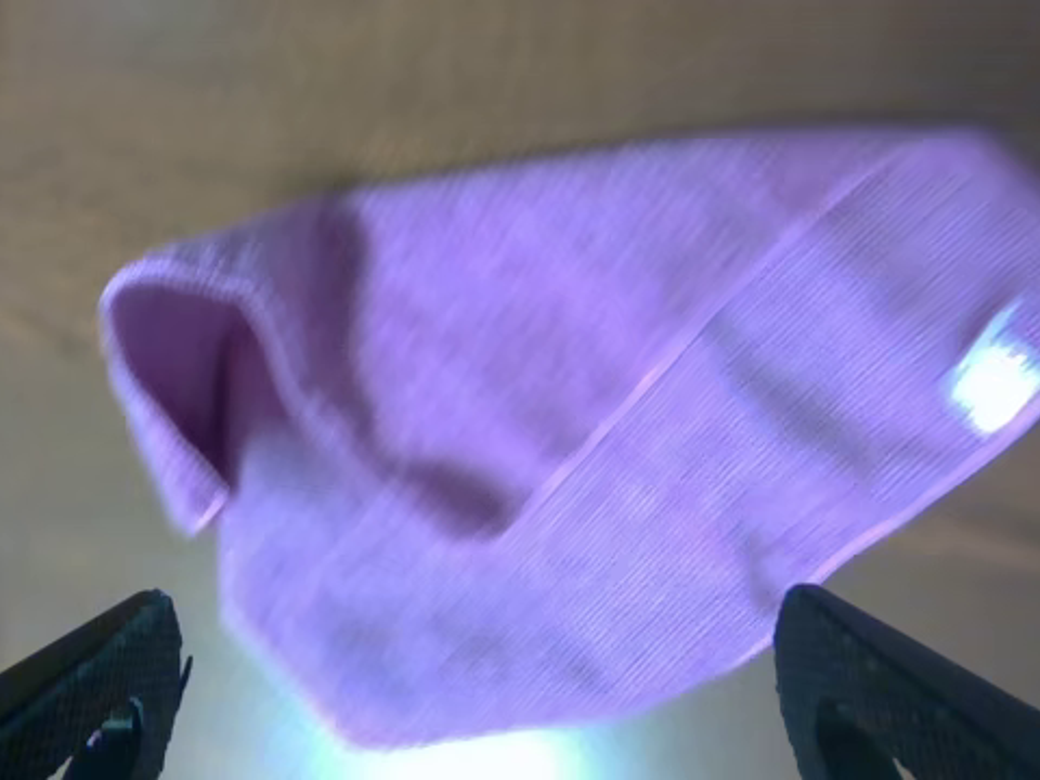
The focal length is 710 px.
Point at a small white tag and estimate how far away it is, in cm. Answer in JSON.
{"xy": [999, 378], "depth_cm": 20.7}
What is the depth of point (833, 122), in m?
0.223
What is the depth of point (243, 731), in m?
0.308
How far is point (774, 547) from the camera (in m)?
0.230
